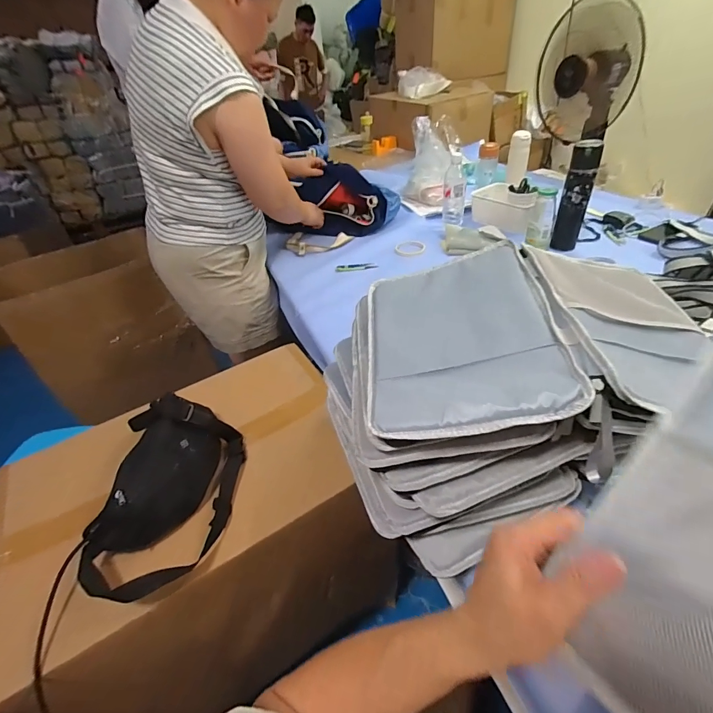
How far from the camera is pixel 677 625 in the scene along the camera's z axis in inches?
8.22

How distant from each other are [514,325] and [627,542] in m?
0.255

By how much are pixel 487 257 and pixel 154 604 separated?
64.2cm

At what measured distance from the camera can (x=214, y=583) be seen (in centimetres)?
52.7

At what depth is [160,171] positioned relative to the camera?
33.86 inches

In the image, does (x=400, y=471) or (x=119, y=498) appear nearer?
(x=400, y=471)

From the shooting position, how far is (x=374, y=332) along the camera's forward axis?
0.501 metres

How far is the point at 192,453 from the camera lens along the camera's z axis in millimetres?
591

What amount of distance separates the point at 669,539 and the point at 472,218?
1.220m

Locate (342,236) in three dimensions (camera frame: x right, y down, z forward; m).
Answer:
(-0.046, -0.392, 1.215)

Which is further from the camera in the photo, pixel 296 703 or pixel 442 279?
pixel 442 279

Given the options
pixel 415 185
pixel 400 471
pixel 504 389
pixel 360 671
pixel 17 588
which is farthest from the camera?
pixel 415 185

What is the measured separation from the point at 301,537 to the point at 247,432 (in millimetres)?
206

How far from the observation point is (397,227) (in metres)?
1.268

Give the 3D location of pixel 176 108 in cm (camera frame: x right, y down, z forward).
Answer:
(-37.8, -52.0, 78.0)

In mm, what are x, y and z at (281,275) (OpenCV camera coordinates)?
(-217, -233, 1072)

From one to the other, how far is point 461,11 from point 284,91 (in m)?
1.179

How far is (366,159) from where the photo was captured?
6.430ft

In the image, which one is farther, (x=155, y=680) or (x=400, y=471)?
(x=155, y=680)

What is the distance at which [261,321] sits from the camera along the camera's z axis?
1.125m

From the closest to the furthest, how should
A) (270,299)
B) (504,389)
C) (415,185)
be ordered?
(504,389) → (270,299) → (415,185)

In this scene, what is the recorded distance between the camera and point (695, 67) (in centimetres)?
174.3

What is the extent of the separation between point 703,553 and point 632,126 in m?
2.520
